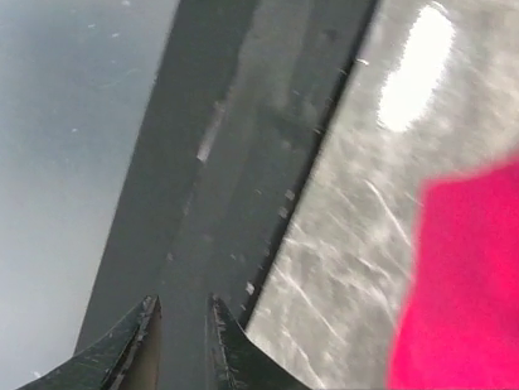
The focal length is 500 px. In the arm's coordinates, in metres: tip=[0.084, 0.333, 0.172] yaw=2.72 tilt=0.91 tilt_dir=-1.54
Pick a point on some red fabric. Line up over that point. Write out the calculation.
Red fabric: at (498, 313)
Where the gripper would land: (329, 258)
Offset right in the picture: about 0.086 m
Offset up in the picture: about -0.023 m
Picture right, in the arm's axes = (cos(yaw), sin(yaw)) = (cos(2.72), sin(2.72)) = (-0.912, 0.409)
Picture up, in the arm's axes = (-sin(yaw), cos(yaw)) = (-0.409, -0.912)
Move = offset right * picture right + offset up * picture up = 0.086 * (-0.912, 0.409) + (-0.023) * (-0.409, -0.912) = (-0.069, 0.056) m
New position = tip + move = (0.084, 0.333) + (-0.069, 0.056) = (0.015, 0.389) m
Distance to move = sqrt((-0.069)^2 + 0.056^2) = 0.089 m
Lined up before moving (within 0.02 m)? 0.089 >= 0.02, so no
